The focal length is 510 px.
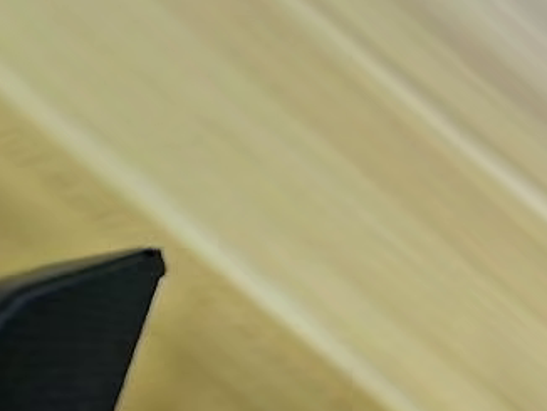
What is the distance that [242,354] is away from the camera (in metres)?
0.13

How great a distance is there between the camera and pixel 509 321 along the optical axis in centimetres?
16.4

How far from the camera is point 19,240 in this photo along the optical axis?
12.8cm

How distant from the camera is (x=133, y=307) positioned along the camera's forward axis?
0.303ft

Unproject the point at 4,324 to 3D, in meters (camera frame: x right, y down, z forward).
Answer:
(-0.030, 0.014, 0.064)

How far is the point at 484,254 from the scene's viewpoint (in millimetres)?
180

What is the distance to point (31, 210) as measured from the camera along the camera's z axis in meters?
0.13

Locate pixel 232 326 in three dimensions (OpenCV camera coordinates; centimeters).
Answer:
(-1.0, 3.0, 13.1)

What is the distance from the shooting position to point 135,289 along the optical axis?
9.3 centimetres

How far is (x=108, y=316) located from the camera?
0.278 ft

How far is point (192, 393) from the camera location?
11.9 centimetres
